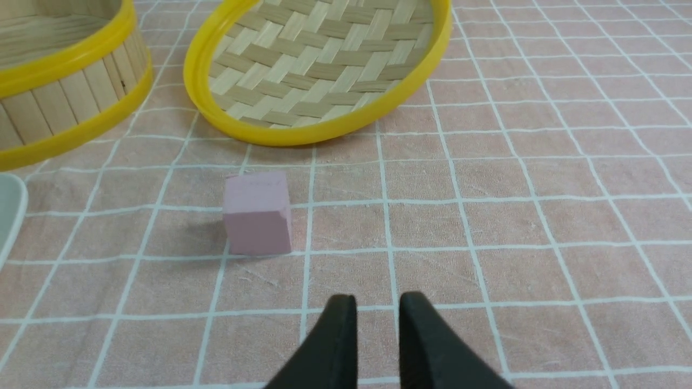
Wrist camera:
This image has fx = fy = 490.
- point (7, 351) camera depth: 24.3cm.
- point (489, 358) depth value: 23.5cm.
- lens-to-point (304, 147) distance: 36.3cm.
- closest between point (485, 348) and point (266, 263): Point (485, 348).
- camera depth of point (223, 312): 25.7cm.
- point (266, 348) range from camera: 24.1cm.
